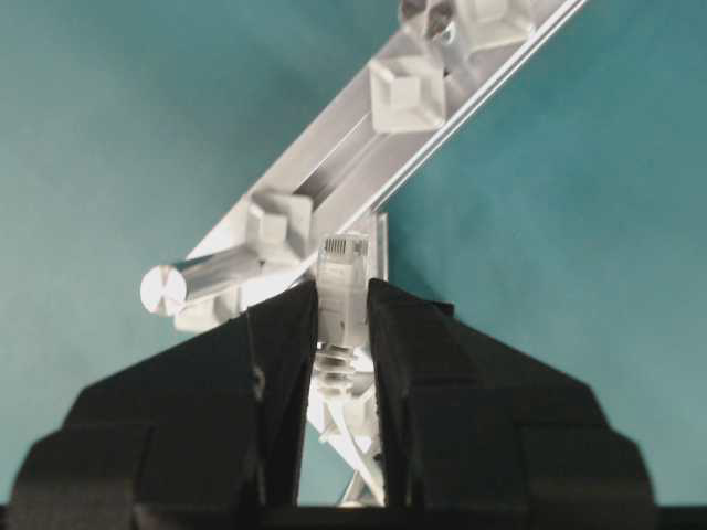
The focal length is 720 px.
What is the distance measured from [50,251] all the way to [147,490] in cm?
21.9

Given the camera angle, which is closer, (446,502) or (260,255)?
(446,502)

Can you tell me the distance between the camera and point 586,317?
0.224 metres

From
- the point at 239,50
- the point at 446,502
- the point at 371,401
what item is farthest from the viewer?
the point at 239,50

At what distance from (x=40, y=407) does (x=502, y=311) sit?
6.95 inches

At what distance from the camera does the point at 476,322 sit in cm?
23.3

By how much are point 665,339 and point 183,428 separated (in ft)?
0.600

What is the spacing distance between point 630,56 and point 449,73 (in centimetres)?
6.0

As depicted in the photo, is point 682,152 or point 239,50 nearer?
point 682,152

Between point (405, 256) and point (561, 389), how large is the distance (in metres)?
0.153

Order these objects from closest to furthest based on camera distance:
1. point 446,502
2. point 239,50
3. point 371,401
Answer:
1. point 446,502
2. point 371,401
3. point 239,50

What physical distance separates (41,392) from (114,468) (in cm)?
22.5

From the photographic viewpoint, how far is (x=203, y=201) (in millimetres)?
250

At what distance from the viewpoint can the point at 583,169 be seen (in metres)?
0.220

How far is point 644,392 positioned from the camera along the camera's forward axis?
222 millimetres

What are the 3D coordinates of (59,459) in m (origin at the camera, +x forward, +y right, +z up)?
(0.071, -0.029, -0.018)

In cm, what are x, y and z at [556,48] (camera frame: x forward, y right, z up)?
(21.8, 6.3, 6.9)

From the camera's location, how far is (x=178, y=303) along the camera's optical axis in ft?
0.544

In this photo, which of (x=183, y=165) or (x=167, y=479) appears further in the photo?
(x=183, y=165)

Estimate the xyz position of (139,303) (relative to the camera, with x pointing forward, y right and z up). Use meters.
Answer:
(0.259, -0.076, -0.010)

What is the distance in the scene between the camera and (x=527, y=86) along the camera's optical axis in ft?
0.726

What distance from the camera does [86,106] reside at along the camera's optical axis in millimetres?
256

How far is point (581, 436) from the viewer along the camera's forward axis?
76 millimetres
